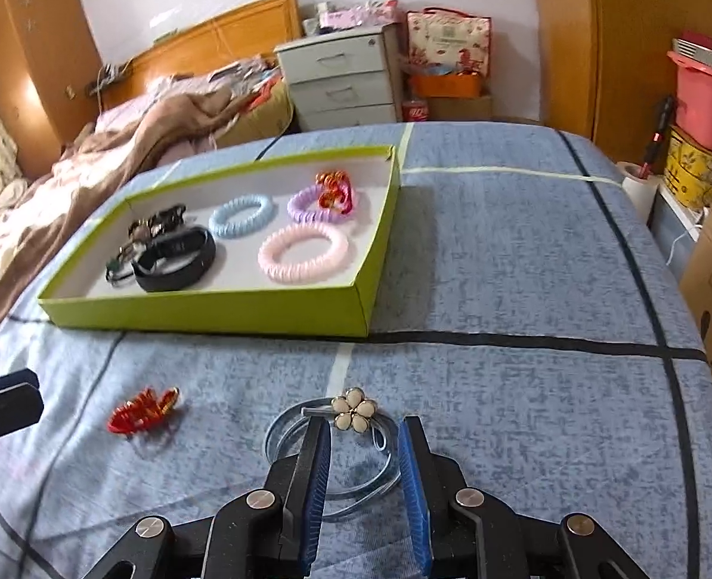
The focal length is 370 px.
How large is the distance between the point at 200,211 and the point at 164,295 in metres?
0.161

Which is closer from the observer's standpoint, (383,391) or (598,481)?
(598,481)

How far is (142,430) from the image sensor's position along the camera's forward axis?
14.8 centimetres

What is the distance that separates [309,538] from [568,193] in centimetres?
26.2

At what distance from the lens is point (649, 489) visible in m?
0.088

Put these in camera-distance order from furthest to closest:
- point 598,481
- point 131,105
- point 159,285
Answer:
point 131,105 → point 159,285 → point 598,481

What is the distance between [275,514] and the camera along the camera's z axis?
68 mm

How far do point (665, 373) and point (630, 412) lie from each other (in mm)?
31

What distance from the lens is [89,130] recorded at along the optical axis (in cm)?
163.3

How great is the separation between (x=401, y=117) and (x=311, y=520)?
150.0cm

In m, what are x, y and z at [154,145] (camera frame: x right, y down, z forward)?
(-0.477, -0.359, 0.740)

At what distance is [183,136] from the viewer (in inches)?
32.85

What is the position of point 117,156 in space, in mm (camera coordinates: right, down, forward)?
(-816, -489, 1016)

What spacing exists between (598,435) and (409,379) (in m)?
0.082

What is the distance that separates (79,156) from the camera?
1.244 meters

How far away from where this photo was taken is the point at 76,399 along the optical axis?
0.175m

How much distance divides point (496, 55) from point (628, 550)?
5.878ft

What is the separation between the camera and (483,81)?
4.331 feet

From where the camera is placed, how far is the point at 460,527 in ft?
0.216

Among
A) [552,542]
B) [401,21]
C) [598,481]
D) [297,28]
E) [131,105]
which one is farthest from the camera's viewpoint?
[131,105]

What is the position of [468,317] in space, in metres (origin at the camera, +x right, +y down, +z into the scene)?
(0.052, 0.012, 0.165)

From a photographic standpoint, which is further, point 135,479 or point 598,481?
point 135,479

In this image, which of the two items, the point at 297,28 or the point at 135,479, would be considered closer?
the point at 135,479
